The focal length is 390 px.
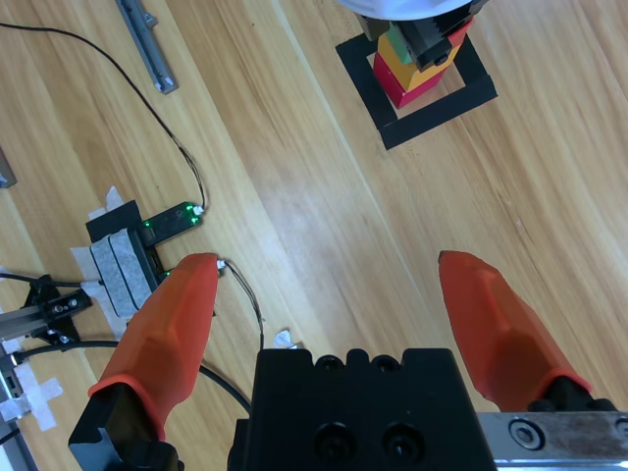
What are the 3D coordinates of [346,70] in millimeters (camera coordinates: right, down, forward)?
(29, -152, 335)

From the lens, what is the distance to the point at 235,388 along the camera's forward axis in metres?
0.36

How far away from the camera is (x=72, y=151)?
0.37 meters

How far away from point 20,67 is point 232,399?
1.242 ft

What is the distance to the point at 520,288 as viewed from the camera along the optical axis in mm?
326

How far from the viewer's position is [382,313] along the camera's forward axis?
0.34 meters

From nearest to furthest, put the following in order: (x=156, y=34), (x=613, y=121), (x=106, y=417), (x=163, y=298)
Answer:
(x=106, y=417), (x=163, y=298), (x=613, y=121), (x=156, y=34)

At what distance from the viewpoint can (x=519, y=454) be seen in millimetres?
70

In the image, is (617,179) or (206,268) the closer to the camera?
(206,268)

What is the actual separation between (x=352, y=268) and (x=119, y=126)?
25.6 cm

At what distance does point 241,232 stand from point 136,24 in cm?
20.8

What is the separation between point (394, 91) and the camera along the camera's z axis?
0.31 metres

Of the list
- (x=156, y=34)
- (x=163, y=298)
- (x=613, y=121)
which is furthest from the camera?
(x=156, y=34)

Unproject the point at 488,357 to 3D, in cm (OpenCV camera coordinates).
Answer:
(4.9, 3.2, 10.6)

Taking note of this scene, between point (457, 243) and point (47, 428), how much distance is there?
0.43 meters

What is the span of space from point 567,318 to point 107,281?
15.90 inches

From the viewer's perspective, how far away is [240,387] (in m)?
0.36

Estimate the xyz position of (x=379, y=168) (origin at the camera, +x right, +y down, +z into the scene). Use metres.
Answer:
(0.057, -0.066, 0.335)

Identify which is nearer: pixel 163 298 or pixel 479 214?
pixel 163 298

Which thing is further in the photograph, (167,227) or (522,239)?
(167,227)

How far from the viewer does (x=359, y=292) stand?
1.121 feet

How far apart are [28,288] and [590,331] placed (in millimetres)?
519

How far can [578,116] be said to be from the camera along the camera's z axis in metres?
0.32
